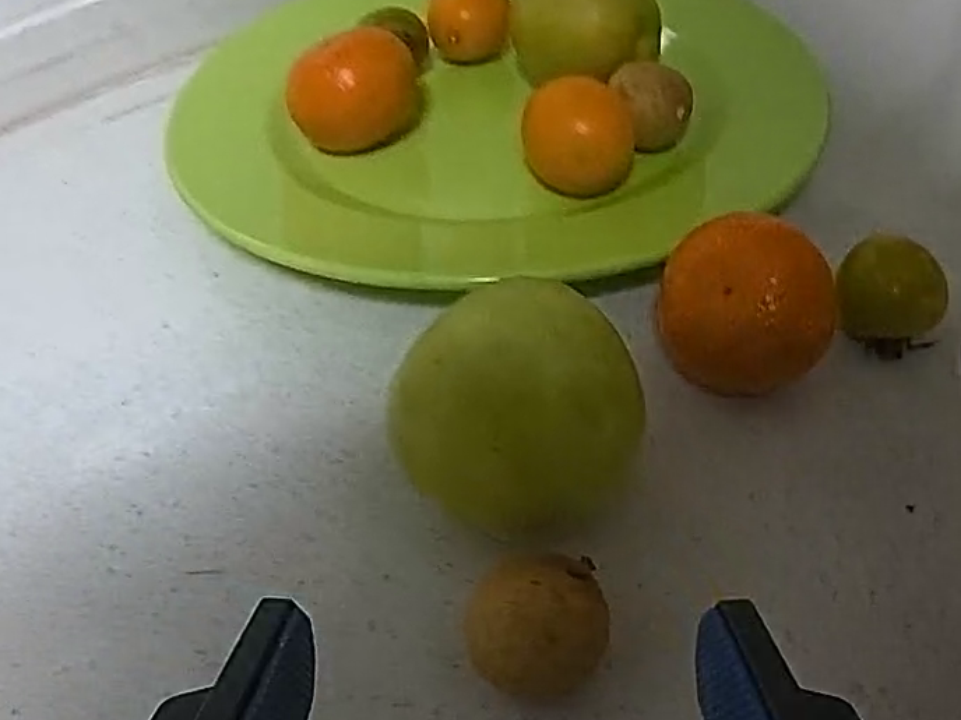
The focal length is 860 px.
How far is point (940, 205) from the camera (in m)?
0.249
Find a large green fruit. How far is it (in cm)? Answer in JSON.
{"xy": [514, 408], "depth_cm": 15.0}
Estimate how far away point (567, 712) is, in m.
0.155
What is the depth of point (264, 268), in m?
0.244
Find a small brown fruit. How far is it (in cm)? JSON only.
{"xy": [537, 624], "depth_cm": 14.3}
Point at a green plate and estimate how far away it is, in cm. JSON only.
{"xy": [736, 176], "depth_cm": 23.5}
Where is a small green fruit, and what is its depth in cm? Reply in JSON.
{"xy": [893, 286], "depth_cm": 19.5}
